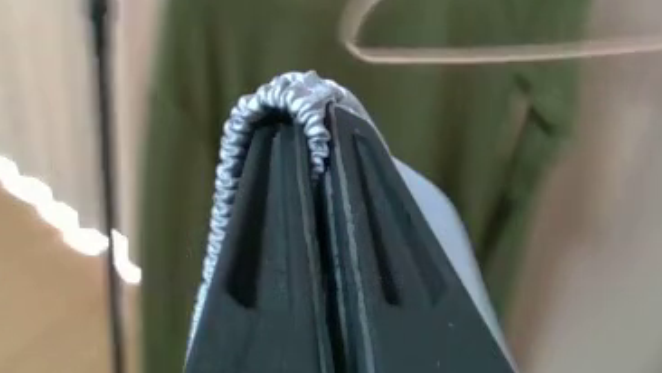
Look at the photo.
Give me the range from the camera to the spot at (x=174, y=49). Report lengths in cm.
48.8
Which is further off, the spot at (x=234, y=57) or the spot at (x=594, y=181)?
spot at (x=594, y=181)
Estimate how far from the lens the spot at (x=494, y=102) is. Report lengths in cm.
57.9
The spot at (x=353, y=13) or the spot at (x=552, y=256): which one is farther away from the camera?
spot at (x=552, y=256)
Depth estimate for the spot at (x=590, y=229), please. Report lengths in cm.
74.5
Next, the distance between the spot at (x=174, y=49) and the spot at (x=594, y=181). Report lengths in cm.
50.4
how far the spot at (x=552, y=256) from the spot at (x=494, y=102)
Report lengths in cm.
29.1
